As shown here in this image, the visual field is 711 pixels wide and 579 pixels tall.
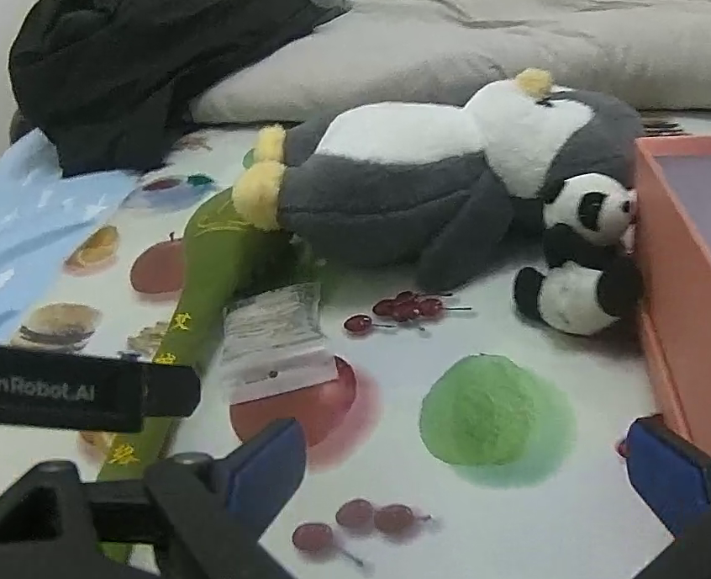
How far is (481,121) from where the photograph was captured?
46.2 centimetres

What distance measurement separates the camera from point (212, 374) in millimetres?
431

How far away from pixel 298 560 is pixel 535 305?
0.750ft

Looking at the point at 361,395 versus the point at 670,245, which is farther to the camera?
the point at 361,395

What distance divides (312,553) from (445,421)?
4.41 inches

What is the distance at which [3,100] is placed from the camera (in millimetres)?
1511

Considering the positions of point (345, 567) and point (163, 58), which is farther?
point (163, 58)

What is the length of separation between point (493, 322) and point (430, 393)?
0.079 m

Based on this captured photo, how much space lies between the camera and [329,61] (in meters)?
0.771

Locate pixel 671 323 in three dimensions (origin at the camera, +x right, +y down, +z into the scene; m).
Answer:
(0.166, 0.019, 0.301)

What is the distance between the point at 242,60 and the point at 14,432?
0.602 metres

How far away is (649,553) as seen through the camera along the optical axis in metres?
0.259

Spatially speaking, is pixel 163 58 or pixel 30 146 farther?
pixel 30 146

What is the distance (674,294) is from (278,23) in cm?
77.5

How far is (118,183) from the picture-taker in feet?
2.411

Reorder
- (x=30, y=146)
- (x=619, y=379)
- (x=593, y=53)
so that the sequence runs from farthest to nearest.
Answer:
(x=30, y=146) → (x=593, y=53) → (x=619, y=379)

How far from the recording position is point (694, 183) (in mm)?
358

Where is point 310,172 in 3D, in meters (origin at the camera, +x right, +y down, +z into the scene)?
(-0.033, -0.082, 0.440)

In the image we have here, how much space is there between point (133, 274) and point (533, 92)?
0.386m

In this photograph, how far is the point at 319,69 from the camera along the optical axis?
759 mm

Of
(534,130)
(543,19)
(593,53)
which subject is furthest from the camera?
(543,19)

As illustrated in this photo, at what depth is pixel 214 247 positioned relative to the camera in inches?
19.02

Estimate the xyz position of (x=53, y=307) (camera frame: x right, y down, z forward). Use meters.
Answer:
(-0.286, 0.018, 0.539)
